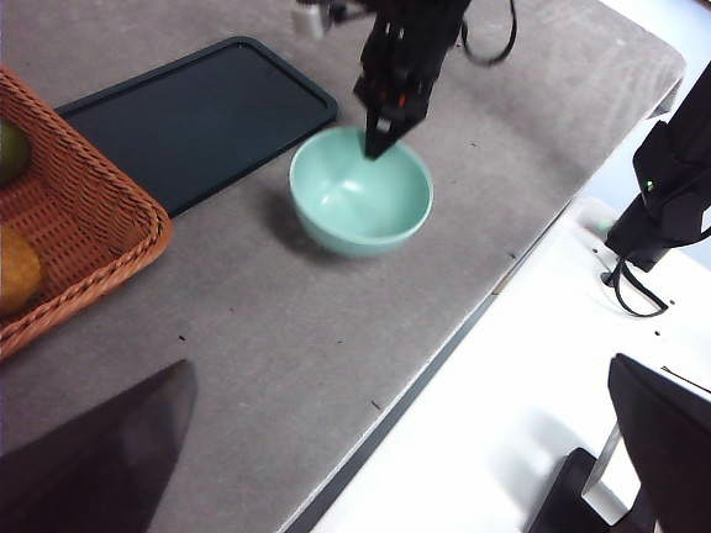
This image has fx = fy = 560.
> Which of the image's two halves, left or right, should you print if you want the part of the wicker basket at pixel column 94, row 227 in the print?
left
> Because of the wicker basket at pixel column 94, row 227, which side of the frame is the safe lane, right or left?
right
